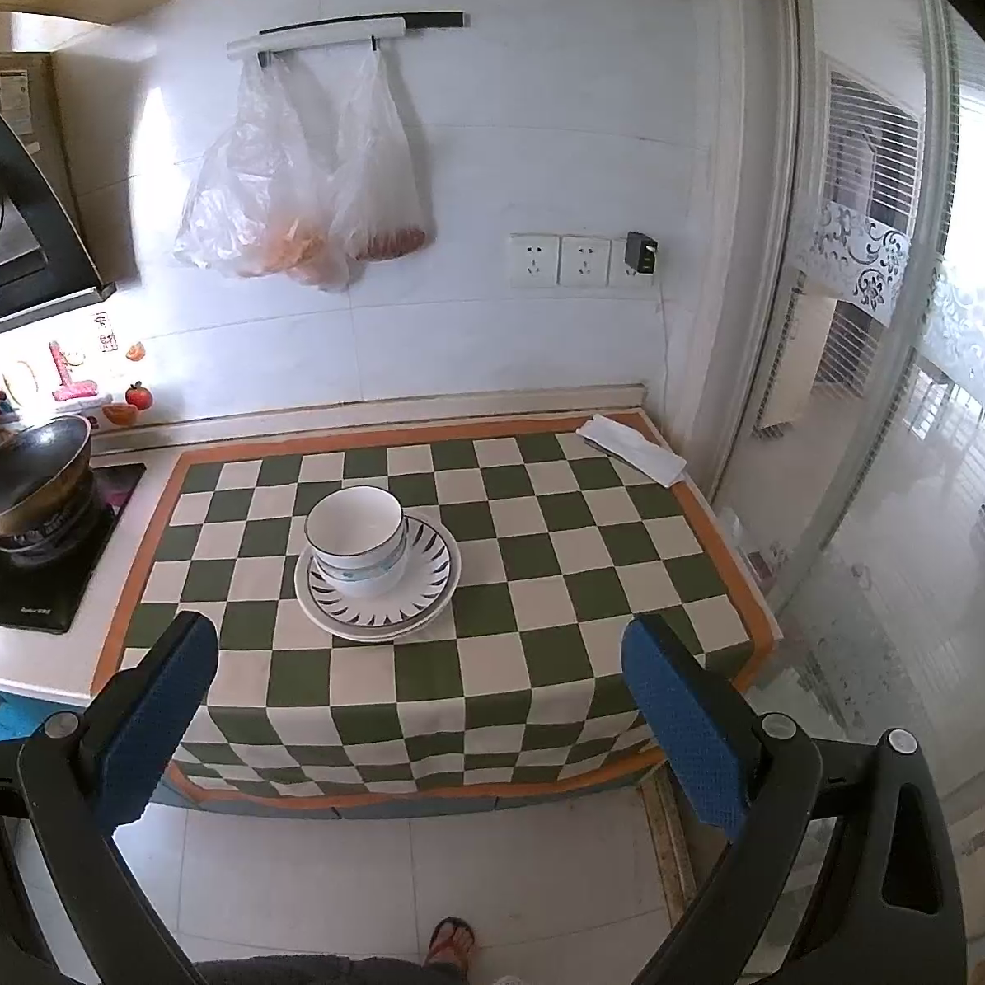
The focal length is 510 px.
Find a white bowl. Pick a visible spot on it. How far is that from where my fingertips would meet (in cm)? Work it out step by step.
Where the fingertips would meet: pixel (423, 614), depth: about 12.9 cm
White bowl: pixel (354, 525), depth: about 58.9 cm
Ahead = object depth - fingertip depth = 58.9 - 12.9 = 46.0 cm
Right of the fingertips: about -7.5 cm
Down from the fingertips: about 2.4 cm
Total distance = sqrt(ahead^2 + right^2 + down^2) = sqrt(46.0^2 + (-7.5)^2 + 2.4^2) = 46.7 cm
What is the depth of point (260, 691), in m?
0.538
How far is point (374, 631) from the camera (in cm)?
55.5
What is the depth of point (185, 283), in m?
0.764
